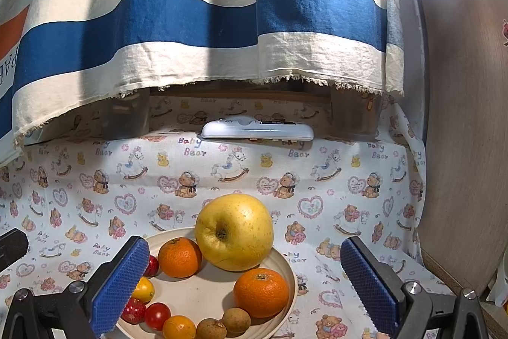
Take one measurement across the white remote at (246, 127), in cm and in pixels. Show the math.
Actual span ≈ 13.7 cm
Edges: (202, 127), (312, 129)
Span in the image = √((312 - 202)² + (129 - 127)²) = 110 px
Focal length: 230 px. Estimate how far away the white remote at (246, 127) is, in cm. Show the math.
Depth = focal length × actual span / span in the image = 230 × 13.7 / 110 = 28.6 cm
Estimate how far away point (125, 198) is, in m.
0.30
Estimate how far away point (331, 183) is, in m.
0.31
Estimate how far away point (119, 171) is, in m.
0.28
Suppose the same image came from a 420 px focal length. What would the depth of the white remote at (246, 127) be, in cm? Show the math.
Depth = focal length × actual span / span in the image = 420 × 13.7 / 110 = 52.3 cm
